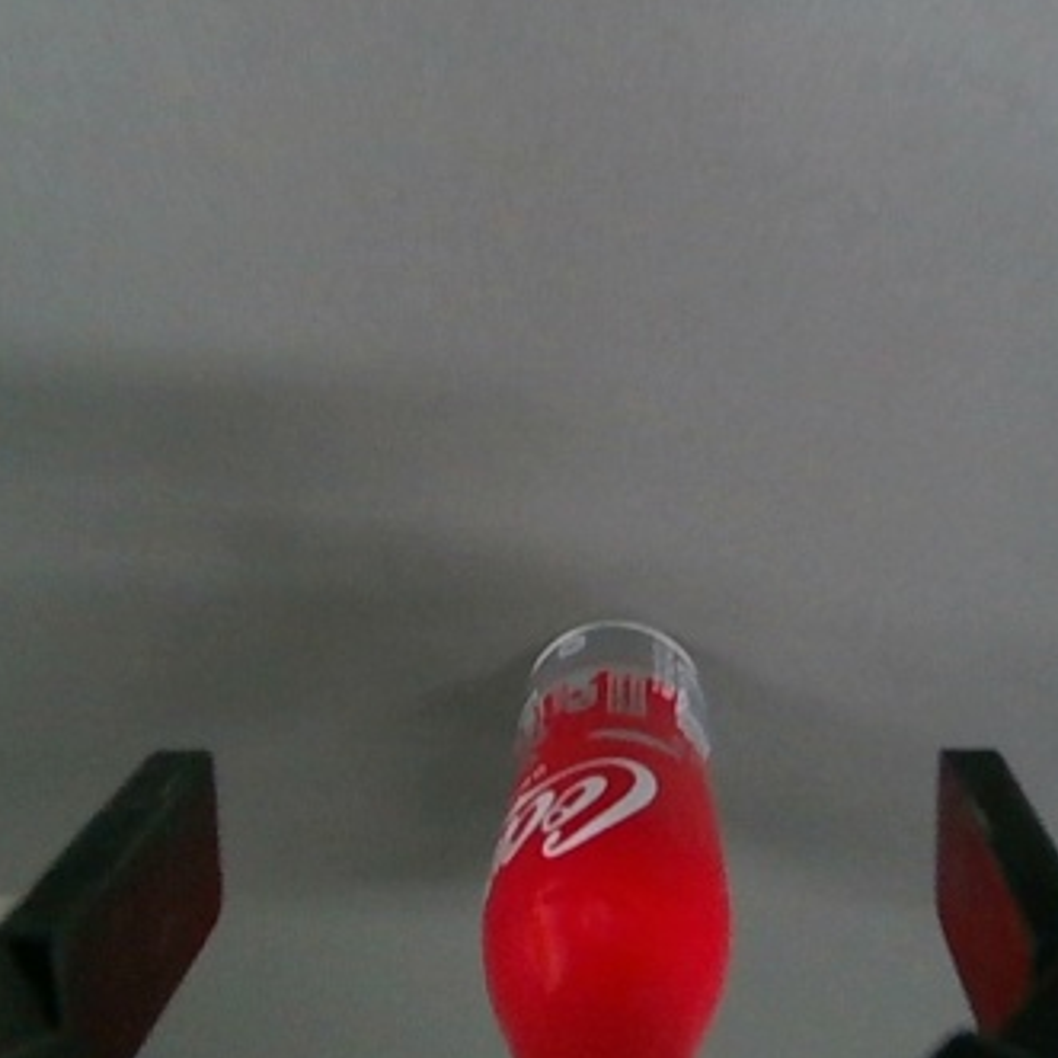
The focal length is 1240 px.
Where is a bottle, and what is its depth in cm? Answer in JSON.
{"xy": [605, 893], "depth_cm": 22.2}
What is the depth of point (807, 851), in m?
0.348
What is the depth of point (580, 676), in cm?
30.8
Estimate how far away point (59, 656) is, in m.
0.336
